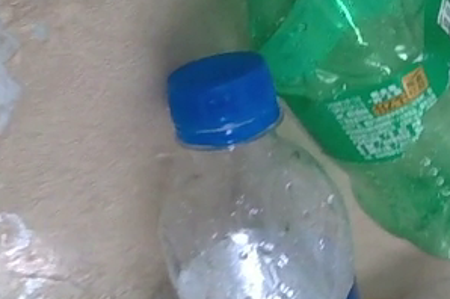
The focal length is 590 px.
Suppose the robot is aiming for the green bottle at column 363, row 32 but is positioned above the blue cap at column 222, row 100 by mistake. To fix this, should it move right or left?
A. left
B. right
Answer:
B
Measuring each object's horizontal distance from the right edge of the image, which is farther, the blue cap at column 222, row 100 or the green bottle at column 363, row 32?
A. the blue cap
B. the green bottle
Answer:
A
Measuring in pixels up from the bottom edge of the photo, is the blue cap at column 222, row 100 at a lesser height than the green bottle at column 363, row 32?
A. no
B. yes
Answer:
B
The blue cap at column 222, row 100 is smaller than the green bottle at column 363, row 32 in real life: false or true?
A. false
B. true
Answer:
B
